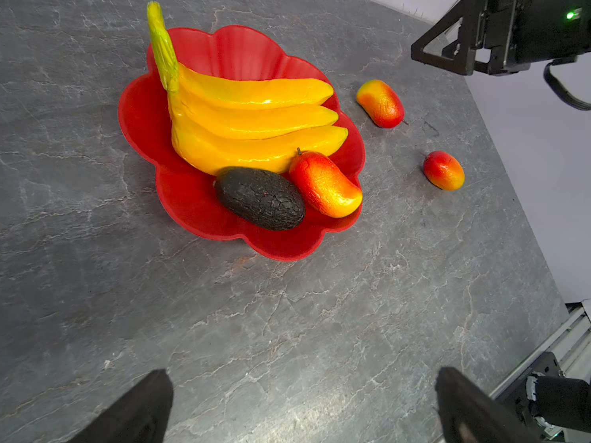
L/R offset from the gripper to the fruit bowl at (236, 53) = 6.6 cm to the left
the fruit bowl distance along gripper axis = 30.5 cm
EE vertical move in image to aim at the fruit bowl = up
